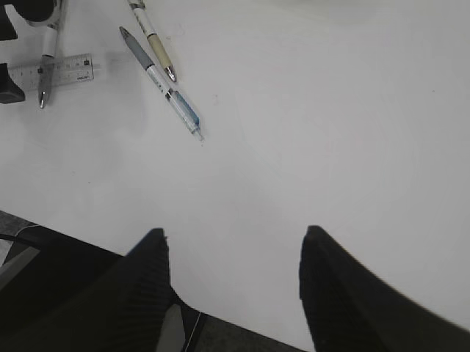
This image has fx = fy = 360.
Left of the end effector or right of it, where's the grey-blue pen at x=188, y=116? I'd say left.
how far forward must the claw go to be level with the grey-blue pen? 26.6 cm.
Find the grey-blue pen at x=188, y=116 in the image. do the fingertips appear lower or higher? The fingertips are lower in the image.
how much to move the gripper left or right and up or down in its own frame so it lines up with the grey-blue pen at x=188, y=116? Go 4.2 cm to the left and 4.0 cm down.
